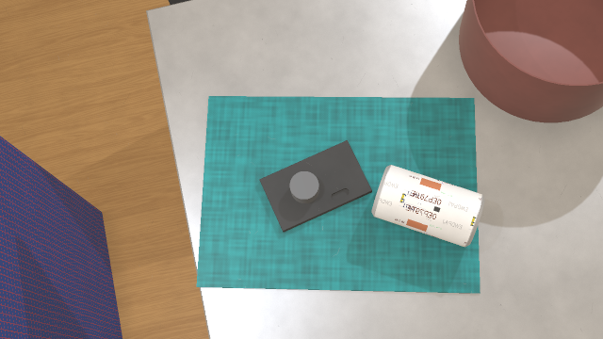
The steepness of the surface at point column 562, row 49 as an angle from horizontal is 0 degrees.
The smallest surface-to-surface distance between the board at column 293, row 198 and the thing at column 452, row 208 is 0.9 cm.
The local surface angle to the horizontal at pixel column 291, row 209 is 0 degrees.
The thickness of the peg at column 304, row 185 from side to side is 3.6 cm.
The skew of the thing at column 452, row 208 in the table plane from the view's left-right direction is 20 degrees.
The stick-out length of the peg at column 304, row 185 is 2.2 cm.
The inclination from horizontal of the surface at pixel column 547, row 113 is 89 degrees.
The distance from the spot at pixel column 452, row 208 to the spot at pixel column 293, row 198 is 19.9 cm.
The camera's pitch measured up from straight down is 16 degrees.
